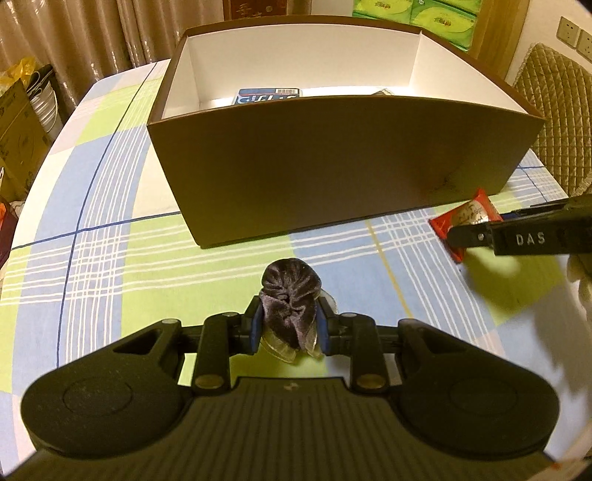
(1) Depth-wise, point <130, 360> or point <131, 253>: which comes first?
Solution: Point <130, 360>
(2) For this image, determine the depth of point <272, 56>. Answer in meters. Round it.
Solution: 0.31 m
(3) How far into the scene is point <192, 208>, counting from the camera? Answer in meters. Round it.
Solution: 0.18 m
(4) Report the depth value at point <185, 104>. Answer in meters. Round it.
Solution: 0.23 m
